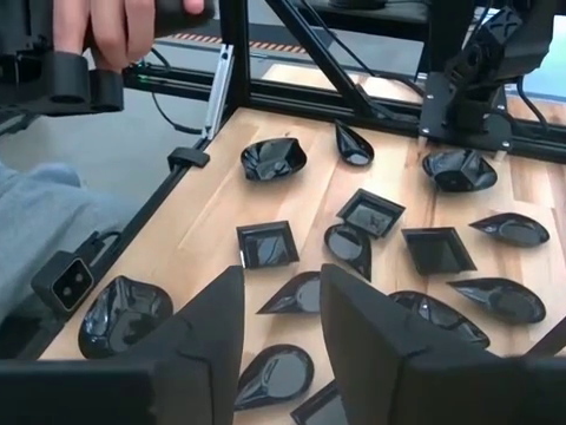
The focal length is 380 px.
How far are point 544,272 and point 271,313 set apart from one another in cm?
29.9

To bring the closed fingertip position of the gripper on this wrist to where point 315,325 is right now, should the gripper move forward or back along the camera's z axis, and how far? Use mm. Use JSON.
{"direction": "forward", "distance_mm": 269}

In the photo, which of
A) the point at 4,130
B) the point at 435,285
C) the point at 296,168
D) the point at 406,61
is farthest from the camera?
the point at 4,130

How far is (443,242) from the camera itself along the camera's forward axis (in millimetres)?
442

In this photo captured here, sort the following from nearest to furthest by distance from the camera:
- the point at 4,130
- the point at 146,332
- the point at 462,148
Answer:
the point at 146,332, the point at 462,148, the point at 4,130

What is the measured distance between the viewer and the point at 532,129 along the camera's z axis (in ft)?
1.942

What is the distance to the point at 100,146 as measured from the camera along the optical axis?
6.563 feet

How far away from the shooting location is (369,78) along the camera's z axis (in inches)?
29.20

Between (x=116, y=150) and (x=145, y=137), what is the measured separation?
7.05 inches

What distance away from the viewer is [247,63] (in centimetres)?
62.3

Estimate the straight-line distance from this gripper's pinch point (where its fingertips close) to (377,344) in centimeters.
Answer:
4.1

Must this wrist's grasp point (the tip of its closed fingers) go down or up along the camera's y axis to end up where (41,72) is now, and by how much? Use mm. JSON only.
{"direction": "up", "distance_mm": 103}

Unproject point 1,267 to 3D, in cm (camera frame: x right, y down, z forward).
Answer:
(-38.4, 7.5, 48.7)

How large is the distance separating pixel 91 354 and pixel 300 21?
486 mm

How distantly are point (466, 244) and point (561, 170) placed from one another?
0.223m

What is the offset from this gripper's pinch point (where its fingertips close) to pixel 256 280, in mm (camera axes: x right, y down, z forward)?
(-30, 54, 304)

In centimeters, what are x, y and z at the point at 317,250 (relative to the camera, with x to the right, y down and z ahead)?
(3.9, 4.4, 44.4)

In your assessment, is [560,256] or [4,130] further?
[4,130]

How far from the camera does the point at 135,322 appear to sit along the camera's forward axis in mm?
354

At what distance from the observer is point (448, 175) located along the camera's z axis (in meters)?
0.521

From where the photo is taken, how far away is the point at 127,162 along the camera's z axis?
1.898m

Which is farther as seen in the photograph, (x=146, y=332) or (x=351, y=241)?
(x=351, y=241)

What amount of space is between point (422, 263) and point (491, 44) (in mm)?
290

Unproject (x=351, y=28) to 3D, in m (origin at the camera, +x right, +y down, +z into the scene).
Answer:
(0.153, -0.411, 0.876)

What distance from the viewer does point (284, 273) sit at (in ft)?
1.380

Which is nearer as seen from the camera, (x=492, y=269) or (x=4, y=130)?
(x=492, y=269)

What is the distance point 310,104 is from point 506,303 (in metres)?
0.411
